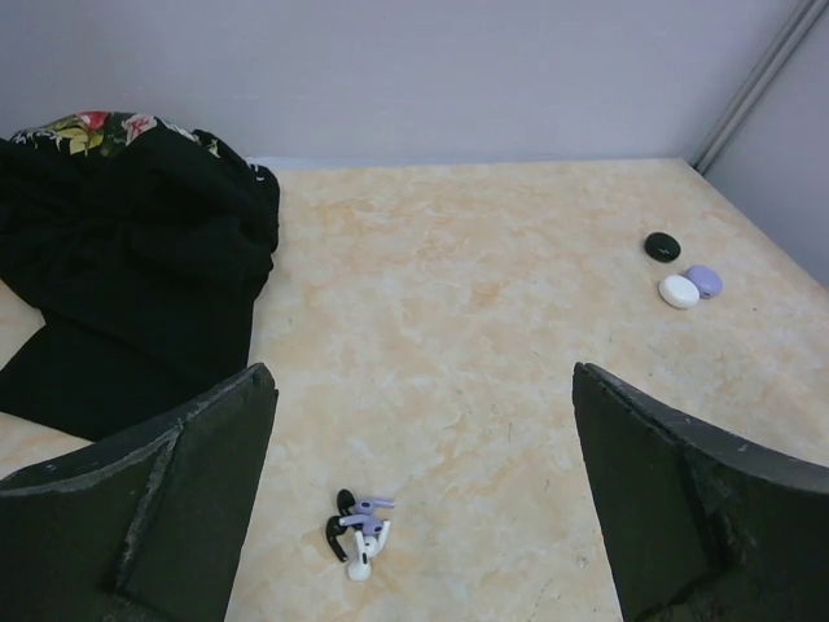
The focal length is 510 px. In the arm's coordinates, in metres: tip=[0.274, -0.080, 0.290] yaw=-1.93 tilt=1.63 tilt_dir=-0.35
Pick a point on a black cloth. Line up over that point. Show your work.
Black cloth: at (139, 246)
Going straight down, the gripper lands at: (350, 613)
Gap right in the image ≈ -0.226 m
Gap up in the image ≈ 0.270 m
Image right, in the arm's axes = (cos(yaw), sin(yaw)) = (cos(-1.93), sin(-1.93)) = (-0.352, -0.936)
Image up, in the arm's axes = (-sin(yaw), cos(yaw)) = (0.936, -0.352)
Move = gap right × image right + gap up × image up = -0.226 × (-0.352, -0.936) + 0.270 × (0.936, -0.352) = (0.332, 0.116) m
Goal = tip + move = (0.274, -0.080) + (0.332, 0.116) = (0.606, 0.036) m
Distance to move = √(0.332² + 0.116²) = 0.352 m
Already lined up (within 0.02 m)? 0.352 ≥ 0.02, so no
